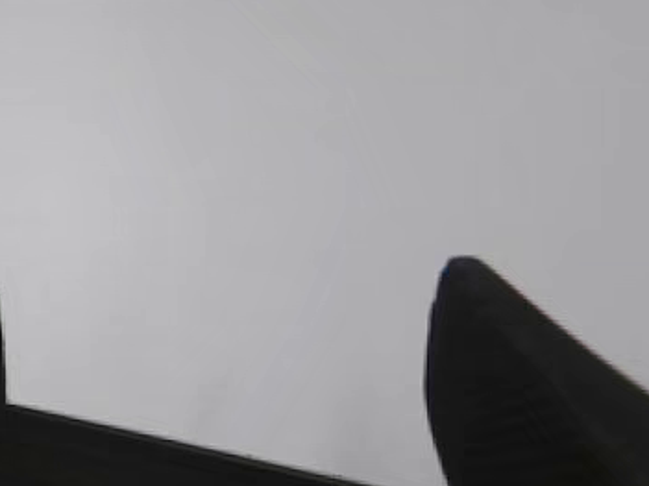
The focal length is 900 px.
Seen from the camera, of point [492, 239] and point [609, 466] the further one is point [492, 239].
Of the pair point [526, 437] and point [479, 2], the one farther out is point [479, 2].
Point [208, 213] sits 35 cm from the camera.
